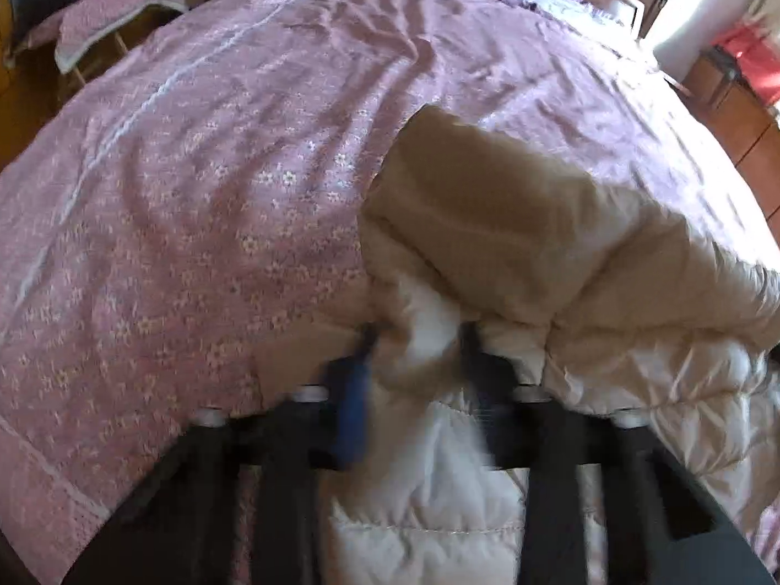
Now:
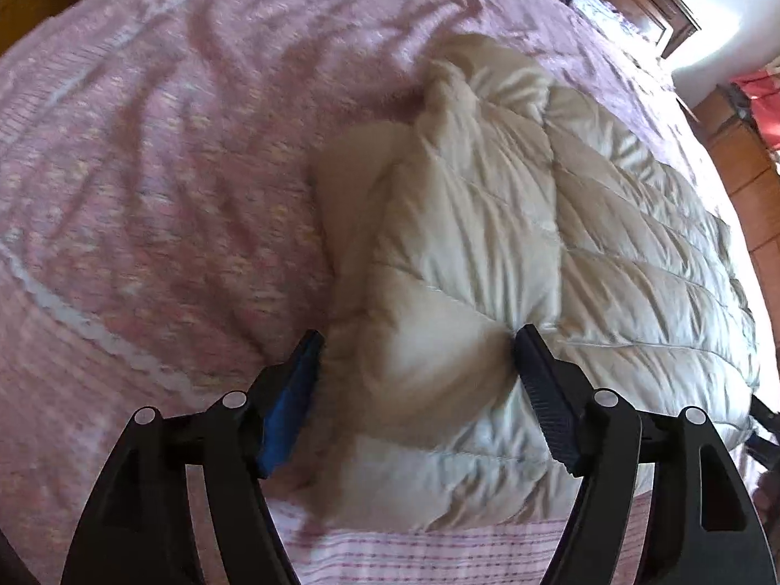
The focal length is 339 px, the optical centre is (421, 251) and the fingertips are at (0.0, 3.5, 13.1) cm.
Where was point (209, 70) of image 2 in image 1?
[144, 244]
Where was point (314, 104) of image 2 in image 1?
[239, 286]
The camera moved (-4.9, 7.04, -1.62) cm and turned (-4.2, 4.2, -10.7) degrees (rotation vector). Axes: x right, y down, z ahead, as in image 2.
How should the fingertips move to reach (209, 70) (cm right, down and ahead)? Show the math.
In image 1: (144, 244)
Lens distortion: too large to triangulate
Estimated depth ~ 16.3 cm
Right of the camera ~ -13.7 cm
Down from the camera ~ -11.7 cm
Offset = (right, down, depth) - fingertips = (-13.7, -11.7, 16.3) - (0.0, 3.5, 13.1) = (-13.7, -15.2, 3.2) cm
Would the fingertips close on that exact spot? no
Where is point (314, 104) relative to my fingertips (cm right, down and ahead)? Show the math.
In image 1: (239, 286)
Lens distortion: too large to triangulate
Estimated depth ~ 17.4 cm
Right of the camera ~ -6.1 cm
Down from the camera ~ -8.4 cm
Offset = (right, down, depth) - fingertips = (-6.1, -8.4, 17.4) - (0.0, 3.5, 13.1) = (-6.1, -11.9, 4.3) cm
Would the fingertips close on that exact spot? no
